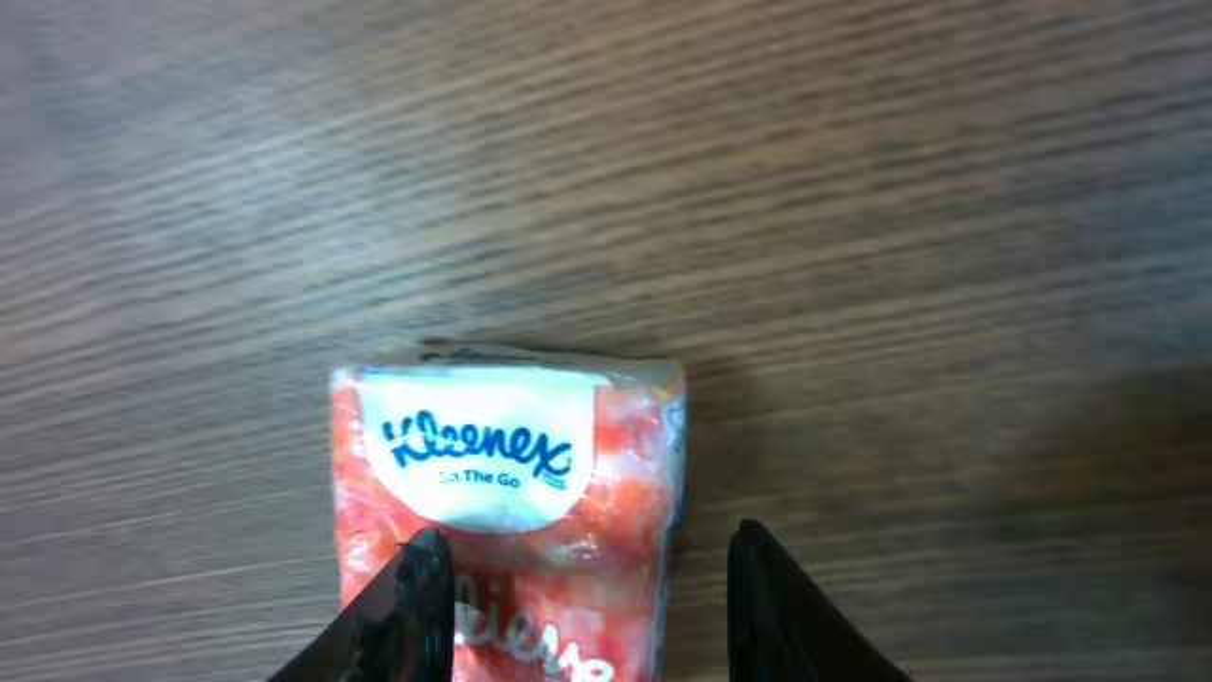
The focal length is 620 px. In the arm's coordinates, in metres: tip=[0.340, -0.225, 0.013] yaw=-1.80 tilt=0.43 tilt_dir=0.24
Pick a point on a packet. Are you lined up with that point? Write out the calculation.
Packet: at (512, 446)
Going straight down, the gripper lands at: (601, 559)
Error right in the picture ≈ -0.012 m
Error up in the picture ≈ 0.019 m
Picture right, in the arm's axes = (cos(yaw), sin(yaw)) = (cos(-1.80), sin(-1.80)) = (-0.227, -0.974)
Picture up, in the arm's axes = (-sin(yaw), cos(yaw)) = (0.974, -0.227)
Move = error right * picture right + error up * picture up = -0.012 * (-0.227, -0.974) + 0.019 * (0.974, -0.227) = (0.021, 0.007) m
Target = tip + move = (0.340, -0.225) + (0.021, 0.007) = (0.361, -0.218) m
Distance to move = sqrt(0.021^2 + 0.007^2) = 0.022 m
Lined up (within 0.02 m)? 0.022 >= 0.02, so no
